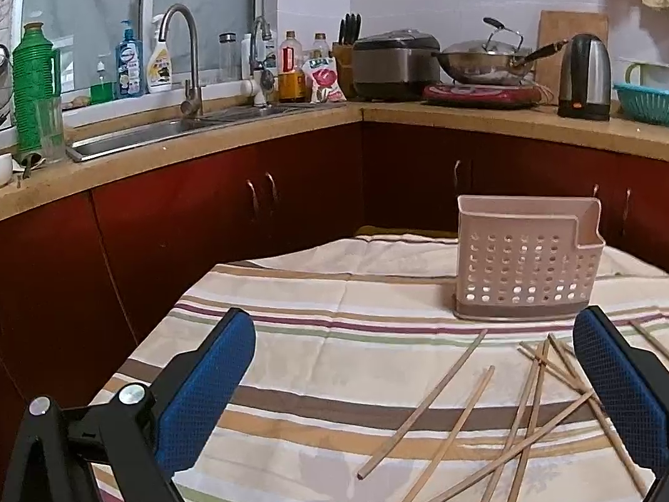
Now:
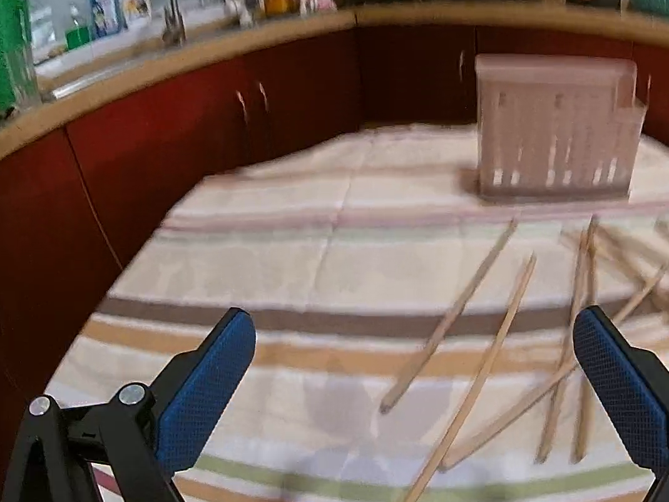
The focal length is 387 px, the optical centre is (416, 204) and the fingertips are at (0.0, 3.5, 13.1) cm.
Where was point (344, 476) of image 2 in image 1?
out of view
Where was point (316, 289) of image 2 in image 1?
[313, 381]
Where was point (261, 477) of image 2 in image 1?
out of view
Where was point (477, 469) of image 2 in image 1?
out of view
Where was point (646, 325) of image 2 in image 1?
[582, 426]
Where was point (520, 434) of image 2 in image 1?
out of view
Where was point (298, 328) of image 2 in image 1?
[297, 411]
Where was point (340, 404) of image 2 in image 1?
[326, 471]
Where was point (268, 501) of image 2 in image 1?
out of view
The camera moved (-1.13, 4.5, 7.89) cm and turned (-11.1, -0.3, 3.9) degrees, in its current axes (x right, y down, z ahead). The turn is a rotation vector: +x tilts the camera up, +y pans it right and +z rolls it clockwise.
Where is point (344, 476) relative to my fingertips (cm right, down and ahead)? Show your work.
Same point in image 1: out of view, so can't triangulate
Depth ≈ 18.0 cm
Right of the camera ≈ -4.1 cm
Down from the camera ≈ 15.7 cm
Offset = (right, down, depth) − fingertips = (-4.1, 15.7, 18.0) − (0.0, 3.5, 13.1) = (-4.1, 12.2, 4.9) cm
Would closing now pinch that exact spot? no
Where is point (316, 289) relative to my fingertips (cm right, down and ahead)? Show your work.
Same point in image 1: (313, 381)
Lens distortion: too large to triangulate
Depth ≈ 32.1 cm
Right of the camera ≈ -8.6 cm
Down from the camera ≈ 7.4 cm
Offset = (right, down, depth) − fingertips = (-8.6, 7.4, 32.1) − (0.0, 3.5, 13.1) = (-8.6, 3.9, 19.0) cm
Would closing now pinch that exact spot? no
